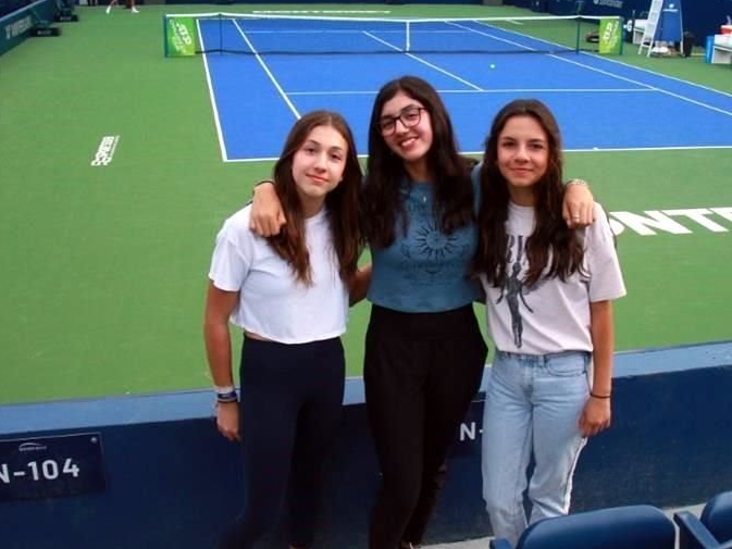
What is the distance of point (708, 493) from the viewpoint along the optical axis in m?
4.67

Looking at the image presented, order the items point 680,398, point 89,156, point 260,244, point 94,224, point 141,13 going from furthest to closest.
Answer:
point 141,13 → point 89,156 → point 94,224 → point 680,398 → point 260,244

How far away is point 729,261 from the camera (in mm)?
8909

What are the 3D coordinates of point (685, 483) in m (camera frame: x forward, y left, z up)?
(4.59, -1.56, -1.02)

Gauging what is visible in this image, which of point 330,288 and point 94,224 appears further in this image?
point 94,224

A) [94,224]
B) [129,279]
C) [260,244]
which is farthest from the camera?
[94,224]

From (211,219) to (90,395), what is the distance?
4.01 meters

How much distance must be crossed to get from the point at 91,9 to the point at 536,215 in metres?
35.8

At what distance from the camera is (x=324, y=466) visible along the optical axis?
13.3 ft

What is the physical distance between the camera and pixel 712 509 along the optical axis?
3171 mm

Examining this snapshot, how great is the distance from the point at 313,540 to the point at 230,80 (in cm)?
1642

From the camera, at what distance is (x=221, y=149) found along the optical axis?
13.3 meters

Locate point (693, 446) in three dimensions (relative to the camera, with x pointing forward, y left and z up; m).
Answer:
(4.52, -1.57, -0.82)

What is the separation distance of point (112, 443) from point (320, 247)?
1225mm

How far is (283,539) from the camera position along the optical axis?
420 cm

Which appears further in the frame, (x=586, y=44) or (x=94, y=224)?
(x=586, y=44)

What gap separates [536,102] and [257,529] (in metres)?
1.88

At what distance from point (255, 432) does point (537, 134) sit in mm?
1435

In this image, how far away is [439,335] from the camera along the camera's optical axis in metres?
3.43

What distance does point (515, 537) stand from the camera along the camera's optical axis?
12.0 feet

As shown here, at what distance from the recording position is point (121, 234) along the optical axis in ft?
31.3

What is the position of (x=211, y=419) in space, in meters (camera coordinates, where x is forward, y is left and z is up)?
(3.90, 0.63, -0.59)

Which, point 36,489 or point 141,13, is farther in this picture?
point 141,13
